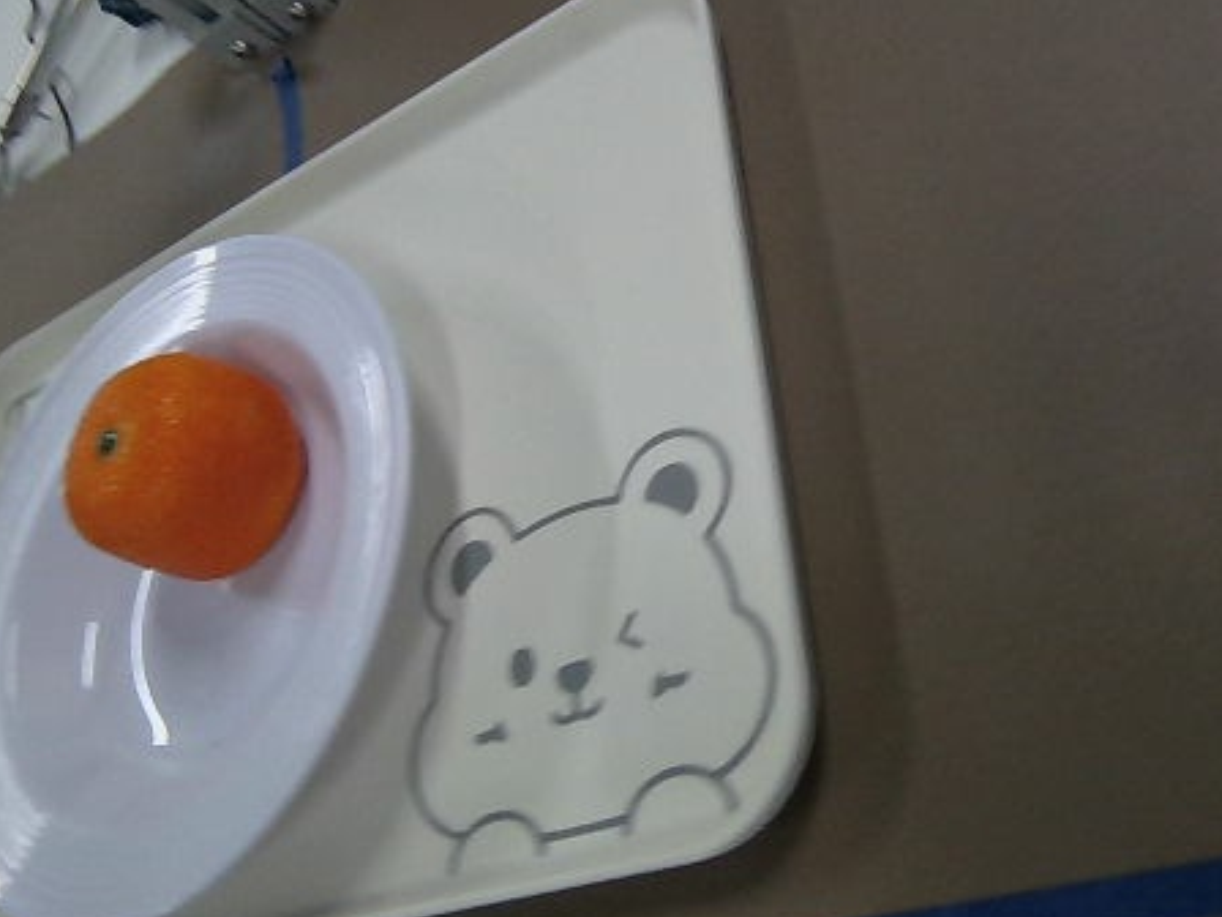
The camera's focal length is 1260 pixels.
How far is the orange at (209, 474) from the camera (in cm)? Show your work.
Actual size ~ 6.9 cm
Edges: (79, 422), (292, 507)
Size in pixels = sqrt((292 - 79)**2 + (507 - 422)**2) = 229 px
Distance from the camera = focal length * actual size / size in pixels = 1260 * 6.9 / 229 = 38.0 cm
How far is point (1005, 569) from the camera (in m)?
0.277
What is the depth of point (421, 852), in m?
0.342
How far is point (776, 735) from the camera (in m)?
0.293
